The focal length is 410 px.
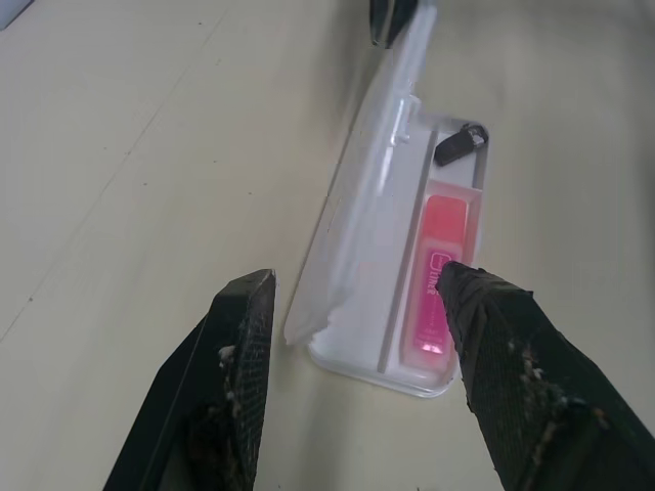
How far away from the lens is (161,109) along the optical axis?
32.5 centimetres

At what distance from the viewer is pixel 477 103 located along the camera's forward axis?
0.319m

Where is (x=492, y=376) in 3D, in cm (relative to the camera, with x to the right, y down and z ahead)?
(3.1, 2.3, 7.5)

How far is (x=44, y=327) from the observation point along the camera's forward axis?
24.8 cm

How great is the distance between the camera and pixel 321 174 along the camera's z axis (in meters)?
0.289

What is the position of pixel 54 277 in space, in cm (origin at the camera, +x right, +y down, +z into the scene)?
(-17.7, 1.6, 26.2)

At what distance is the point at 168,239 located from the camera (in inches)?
10.66

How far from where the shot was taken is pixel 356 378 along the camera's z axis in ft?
0.750

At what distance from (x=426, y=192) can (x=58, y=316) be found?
0.821 ft

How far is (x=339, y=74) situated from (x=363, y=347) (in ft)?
0.745

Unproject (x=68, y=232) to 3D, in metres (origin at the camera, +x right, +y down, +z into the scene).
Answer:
(-0.178, -0.014, 0.277)

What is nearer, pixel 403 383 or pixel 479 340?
pixel 479 340

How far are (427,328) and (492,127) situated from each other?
0.171 meters

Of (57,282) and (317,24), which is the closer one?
(57,282)

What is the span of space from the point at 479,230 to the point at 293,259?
4.86 inches

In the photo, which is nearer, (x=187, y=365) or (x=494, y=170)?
(x=187, y=365)

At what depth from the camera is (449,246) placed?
262 millimetres

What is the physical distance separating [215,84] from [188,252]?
15.7 cm

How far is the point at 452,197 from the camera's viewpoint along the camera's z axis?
0.278m

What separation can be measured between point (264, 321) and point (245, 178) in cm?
21.8

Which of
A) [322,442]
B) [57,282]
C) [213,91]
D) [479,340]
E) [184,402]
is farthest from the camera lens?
[213,91]

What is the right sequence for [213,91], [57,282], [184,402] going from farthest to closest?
[213,91], [57,282], [184,402]

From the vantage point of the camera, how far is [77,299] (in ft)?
0.838
